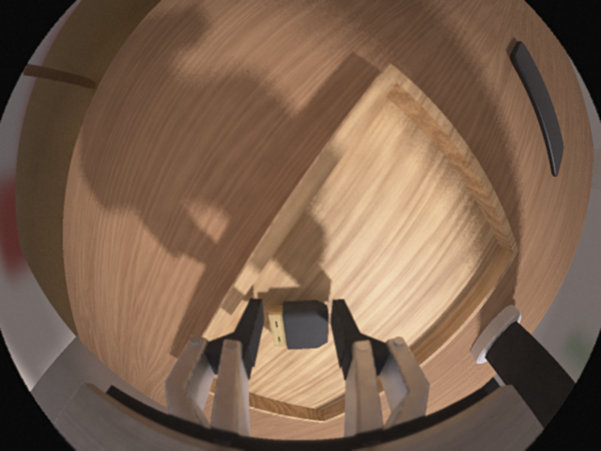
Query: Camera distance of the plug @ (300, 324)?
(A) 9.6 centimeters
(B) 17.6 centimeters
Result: (A) 9.6 centimeters
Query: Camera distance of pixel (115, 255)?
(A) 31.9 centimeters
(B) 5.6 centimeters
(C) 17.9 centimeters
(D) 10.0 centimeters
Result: (D) 10.0 centimeters
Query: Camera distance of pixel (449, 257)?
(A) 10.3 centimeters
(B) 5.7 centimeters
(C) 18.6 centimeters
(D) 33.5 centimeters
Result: (A) 10.3 centimeters
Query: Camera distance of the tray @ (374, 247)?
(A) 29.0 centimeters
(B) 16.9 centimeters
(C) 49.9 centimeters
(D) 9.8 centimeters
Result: (D) 9.8 centimeters
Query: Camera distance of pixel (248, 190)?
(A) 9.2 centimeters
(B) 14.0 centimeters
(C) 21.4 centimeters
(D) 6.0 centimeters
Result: (A) 9.2 centimeters
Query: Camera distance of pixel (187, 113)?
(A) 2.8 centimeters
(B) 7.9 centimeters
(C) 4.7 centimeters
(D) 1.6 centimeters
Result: (B) 7.9 centimeters
